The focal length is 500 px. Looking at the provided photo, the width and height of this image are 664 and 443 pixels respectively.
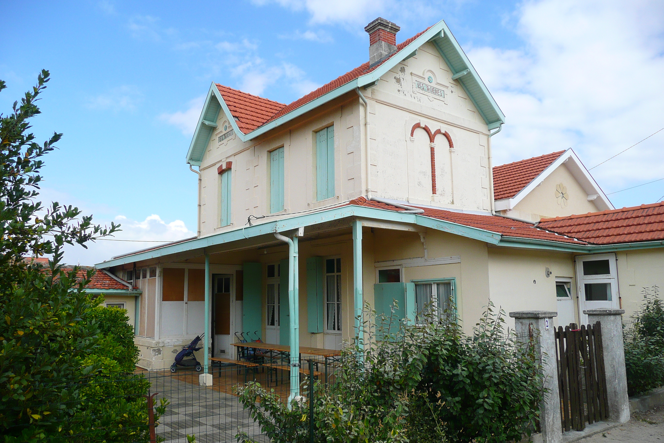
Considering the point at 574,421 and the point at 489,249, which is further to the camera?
the point at 489,249

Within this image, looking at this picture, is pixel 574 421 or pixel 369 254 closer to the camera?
pixel 574 421

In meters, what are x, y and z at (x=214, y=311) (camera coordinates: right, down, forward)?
(-3.53, 2.71, 15.07)

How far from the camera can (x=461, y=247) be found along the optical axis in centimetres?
894

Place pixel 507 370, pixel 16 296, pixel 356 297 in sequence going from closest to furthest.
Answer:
pixel 16 296
pixel 507 370
pixel 356 297

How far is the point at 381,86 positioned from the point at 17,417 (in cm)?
899

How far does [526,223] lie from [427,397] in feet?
25.6

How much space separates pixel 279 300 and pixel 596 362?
8140 millimetres

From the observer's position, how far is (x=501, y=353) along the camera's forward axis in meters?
5.36

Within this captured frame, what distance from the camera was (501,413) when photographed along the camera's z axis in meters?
5.29

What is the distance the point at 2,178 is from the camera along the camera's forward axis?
337 cm

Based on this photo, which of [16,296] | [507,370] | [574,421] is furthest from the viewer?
[574,421]

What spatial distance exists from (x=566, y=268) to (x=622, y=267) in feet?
3.41

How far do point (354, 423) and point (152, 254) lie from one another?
30.7 feet

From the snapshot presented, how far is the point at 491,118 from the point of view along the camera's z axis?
1269 cm

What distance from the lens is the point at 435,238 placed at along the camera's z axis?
9.37m

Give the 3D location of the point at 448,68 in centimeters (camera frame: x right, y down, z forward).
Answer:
(283, -372, 1214)

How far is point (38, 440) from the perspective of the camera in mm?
3145

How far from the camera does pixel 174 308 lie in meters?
14.2

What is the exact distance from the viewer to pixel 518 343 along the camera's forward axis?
5.74 metres

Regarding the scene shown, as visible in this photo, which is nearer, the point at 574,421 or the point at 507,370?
the point at 507,370

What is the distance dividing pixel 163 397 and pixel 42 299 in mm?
2186

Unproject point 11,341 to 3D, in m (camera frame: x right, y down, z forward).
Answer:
(-1.90, 0.71, 2.97)
